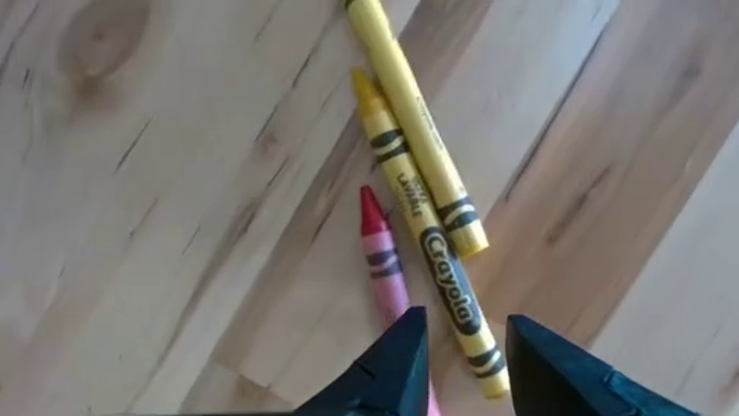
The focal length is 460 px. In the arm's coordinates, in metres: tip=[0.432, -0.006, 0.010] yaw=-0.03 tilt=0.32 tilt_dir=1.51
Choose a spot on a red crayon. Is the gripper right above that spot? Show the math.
Red crayon: pixel (386, 266)
Where the gripper would land: (475, 322)
Gap right in the picture ≈ -0.023 m
Gap up in the picture ≈ 0.014 m
Picture right, in the arm's axes = (cos(yaw), sin(yaw)) = (cos(-0.03), sin(-0.03)) = (1.000, -0.030)
Picture up, in the arm's axes = (-sin(yaw), cos(yaw)) = (0.030, 1.000)
Move = gap right * picture right + gap up * picture up = -0.023 * (1.000, -0.030) + 0.014 * (0.030, 1.000) = (-0.023, 0.015) m
Target = tip + move = (0.432, -0.006) + (-0.023, 0.015) = (0.409, 0.009) m
Length of the move = sqrt((-0.023)^2 + 0.015^2) = 0.027 m
Lined up (within 0.02 m)? 0.027 >= 0.02, so no
